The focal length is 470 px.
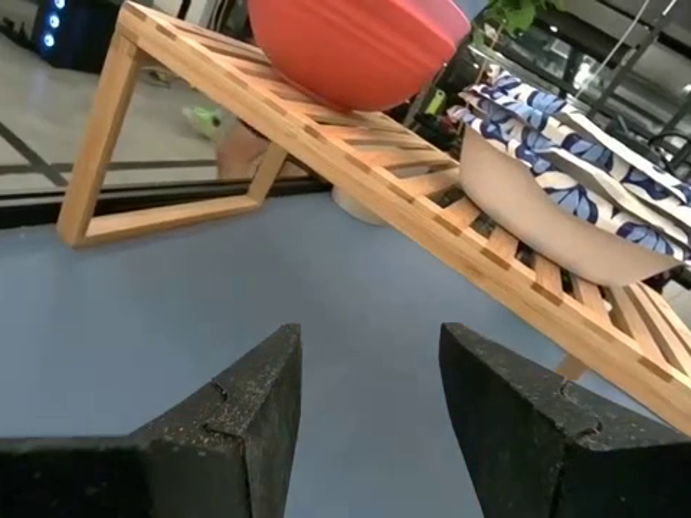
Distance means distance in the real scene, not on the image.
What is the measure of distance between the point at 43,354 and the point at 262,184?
1.071ft

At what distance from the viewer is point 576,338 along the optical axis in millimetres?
211

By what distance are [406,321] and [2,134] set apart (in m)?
2.017

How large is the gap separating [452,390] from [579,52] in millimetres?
4170

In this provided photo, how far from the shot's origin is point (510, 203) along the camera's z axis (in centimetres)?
25.4

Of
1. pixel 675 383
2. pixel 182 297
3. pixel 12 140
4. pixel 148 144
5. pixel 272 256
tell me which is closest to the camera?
pixel 675 383

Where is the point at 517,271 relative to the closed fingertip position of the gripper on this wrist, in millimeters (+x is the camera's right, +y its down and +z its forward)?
(72, -14, 105)

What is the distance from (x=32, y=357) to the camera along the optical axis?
23.6 centimetres

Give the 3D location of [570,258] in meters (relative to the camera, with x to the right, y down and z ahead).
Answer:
(0.120, 0.000, 0.252)

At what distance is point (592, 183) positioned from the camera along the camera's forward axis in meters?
0.220

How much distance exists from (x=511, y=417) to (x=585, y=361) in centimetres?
16.1

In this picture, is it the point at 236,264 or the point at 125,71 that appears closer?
the point at 125,71

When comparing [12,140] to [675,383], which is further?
[12,140]

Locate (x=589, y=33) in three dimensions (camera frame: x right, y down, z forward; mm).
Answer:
(1817, -1680, 3526)

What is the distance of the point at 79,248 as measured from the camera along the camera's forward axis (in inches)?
12.97

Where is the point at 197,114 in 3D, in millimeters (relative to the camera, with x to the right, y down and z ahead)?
(-998, -976, 3114)

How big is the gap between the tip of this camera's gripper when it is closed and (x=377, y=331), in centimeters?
36.7

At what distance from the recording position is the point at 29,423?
0.685 feet

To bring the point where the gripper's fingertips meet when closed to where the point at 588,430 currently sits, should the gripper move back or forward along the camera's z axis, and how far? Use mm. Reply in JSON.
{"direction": "back", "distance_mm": 49}

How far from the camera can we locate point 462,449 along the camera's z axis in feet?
0.306

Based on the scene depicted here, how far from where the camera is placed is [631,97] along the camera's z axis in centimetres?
344.1

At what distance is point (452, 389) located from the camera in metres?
0.097

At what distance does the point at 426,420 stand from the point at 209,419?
35.6cm

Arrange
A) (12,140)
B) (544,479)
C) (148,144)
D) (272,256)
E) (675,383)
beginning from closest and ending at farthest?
(544,479), (675,383), (272,256), (12,140), (148,144)

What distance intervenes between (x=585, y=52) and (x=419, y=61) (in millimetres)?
3965

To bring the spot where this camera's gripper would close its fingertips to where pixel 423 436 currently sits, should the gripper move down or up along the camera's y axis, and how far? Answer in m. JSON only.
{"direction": "down", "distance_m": 0.120}

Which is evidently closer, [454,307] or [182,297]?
[182,297]
